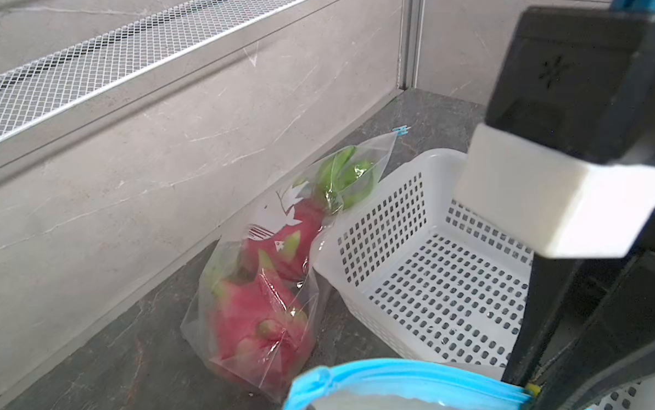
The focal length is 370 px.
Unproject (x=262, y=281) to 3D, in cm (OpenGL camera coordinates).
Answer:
(-6.6, -7.1, -35.6)

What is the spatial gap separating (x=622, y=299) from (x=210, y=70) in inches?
20.08

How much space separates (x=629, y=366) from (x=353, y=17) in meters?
0.709

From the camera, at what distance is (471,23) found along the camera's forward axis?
32.42 inches

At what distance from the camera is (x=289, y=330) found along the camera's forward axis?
1.110 ft

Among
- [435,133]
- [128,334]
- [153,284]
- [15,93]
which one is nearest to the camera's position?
[15,93]

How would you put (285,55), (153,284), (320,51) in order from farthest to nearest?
1. (320,51)
2. (285,55)
3. (153,284)

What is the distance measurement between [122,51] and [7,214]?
20.9 centimetres

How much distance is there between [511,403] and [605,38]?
133 mm

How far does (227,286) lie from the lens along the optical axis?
1.190 ft

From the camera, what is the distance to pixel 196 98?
51.0 centimetres

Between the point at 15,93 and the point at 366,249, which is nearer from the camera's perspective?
the point at 15,93

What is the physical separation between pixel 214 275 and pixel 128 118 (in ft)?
0.720

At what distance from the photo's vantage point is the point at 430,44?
893 mm

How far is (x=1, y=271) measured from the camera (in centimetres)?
37.9

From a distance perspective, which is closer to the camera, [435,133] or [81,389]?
[81,389]

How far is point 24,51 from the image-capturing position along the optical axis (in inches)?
13.42

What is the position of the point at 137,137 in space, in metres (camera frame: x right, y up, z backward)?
(-0.247, 0.082, -0.458)

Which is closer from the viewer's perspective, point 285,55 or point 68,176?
point 68,176

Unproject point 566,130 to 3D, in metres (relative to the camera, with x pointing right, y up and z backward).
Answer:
(0.050, 0.014, -0.084)

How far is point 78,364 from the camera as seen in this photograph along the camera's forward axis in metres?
0.426

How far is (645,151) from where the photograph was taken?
8.5 centimetres

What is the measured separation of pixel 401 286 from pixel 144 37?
16.05 inches
